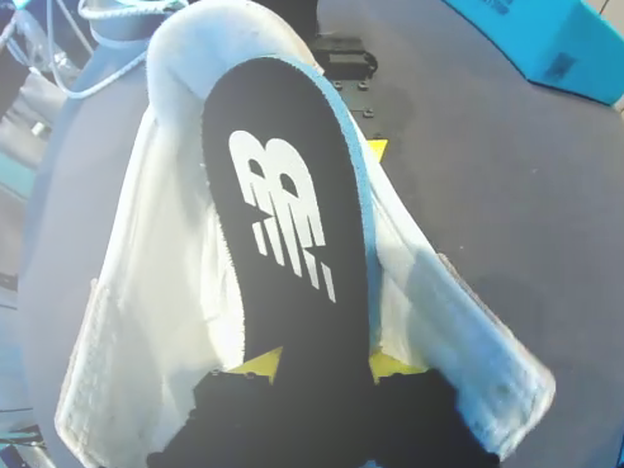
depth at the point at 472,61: 20 cm
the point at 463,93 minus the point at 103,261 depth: 3 cm
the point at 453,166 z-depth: 16 cm
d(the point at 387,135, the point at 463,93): 10 cm
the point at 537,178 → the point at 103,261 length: 35 cm
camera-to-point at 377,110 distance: 18 cm
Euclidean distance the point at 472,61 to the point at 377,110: 16 cm
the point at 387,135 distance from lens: 17 cm
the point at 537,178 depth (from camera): 15 cm
